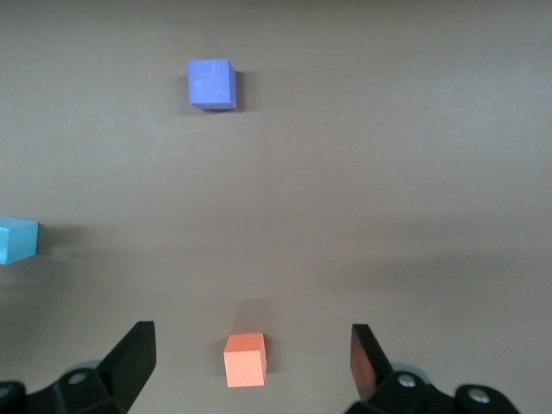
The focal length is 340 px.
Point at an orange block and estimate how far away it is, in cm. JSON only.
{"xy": [246, 360], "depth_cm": 53.7}
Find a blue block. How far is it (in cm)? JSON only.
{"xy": [17, 241], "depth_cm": 53.6}
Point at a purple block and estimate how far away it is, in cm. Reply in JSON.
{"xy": [211, 84], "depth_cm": 47.5}
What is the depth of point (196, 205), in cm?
56.4
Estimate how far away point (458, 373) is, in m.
0.596
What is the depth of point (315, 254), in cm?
57.0
